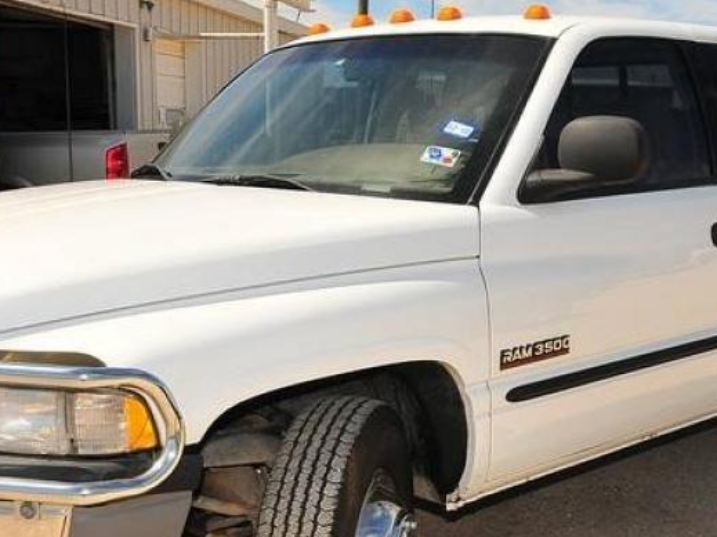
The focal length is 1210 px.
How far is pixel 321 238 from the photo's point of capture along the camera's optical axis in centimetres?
335

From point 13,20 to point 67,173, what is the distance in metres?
3.17

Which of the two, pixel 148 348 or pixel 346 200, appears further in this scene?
pixel 346 200

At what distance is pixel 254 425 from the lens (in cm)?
343

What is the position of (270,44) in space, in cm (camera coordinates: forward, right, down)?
(1240, -88, -224)

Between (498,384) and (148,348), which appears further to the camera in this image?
(498,384)

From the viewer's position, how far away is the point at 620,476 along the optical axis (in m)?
5.57

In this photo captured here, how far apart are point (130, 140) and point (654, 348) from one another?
28.8ft

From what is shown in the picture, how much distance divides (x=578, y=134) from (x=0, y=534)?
2.02m

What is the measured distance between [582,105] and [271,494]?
1.83 meters

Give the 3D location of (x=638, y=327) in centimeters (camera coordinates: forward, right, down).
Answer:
(414, 97, 20)

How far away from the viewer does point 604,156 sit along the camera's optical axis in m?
3.69

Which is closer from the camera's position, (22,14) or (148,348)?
(148,348)

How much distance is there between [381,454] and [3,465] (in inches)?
40.8

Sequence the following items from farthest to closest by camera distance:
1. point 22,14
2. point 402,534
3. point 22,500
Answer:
point 22,14
point 402,534
point 22,500

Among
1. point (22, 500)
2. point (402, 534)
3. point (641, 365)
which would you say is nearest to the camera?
point (22, 500)

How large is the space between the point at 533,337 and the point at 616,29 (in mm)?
1327

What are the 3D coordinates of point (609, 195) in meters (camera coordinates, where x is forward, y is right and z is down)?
(4.13, 0.86, -0.25)

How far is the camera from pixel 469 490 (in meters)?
3.72

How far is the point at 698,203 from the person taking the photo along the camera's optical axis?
4435 mm

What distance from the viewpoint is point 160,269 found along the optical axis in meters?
3.06

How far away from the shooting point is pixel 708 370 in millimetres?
4506

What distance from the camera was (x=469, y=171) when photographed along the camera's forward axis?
150 inches
